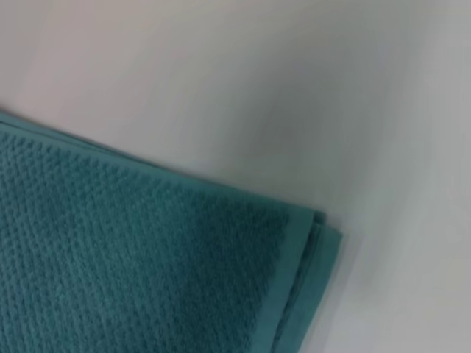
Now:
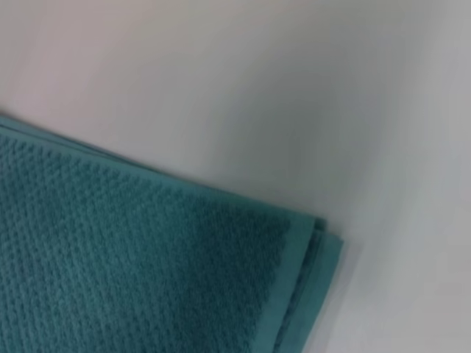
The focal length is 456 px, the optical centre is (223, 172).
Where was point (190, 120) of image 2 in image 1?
[188, 114]
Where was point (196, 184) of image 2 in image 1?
[195, 178]
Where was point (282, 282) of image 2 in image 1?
[282, 275]
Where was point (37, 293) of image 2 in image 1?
[37, 289]
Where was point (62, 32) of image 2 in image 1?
[60, 28]
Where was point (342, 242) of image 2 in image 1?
[341, 235]
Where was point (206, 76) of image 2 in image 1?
[204, 71]
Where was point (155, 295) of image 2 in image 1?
[155, 289]
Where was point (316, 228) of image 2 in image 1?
[315, 221]
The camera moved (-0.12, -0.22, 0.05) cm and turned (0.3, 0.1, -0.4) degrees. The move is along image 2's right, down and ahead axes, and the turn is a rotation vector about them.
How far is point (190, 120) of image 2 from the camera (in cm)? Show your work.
Match in image 1: (188, 114)
Lens distortion: small
Without the rotation = (188, 114) rotated by (-0.3, -0.1, 0.4) degrees = (188, 116)
Disparity in y = 116 - 120 = -4 px, too small to triangulate
Depth: about 30.7 cm
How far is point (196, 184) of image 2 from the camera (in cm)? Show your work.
Match in image 1: (195, 178)
Lens distortion: small
Without the rotation = (195, 178) rotated by (-0.3, -0.1, 0.4) degrees = (194, 180)
Disparity in y = 180 - 184 = -4 px, too small to triangulate
Depth: about 30.2 cm
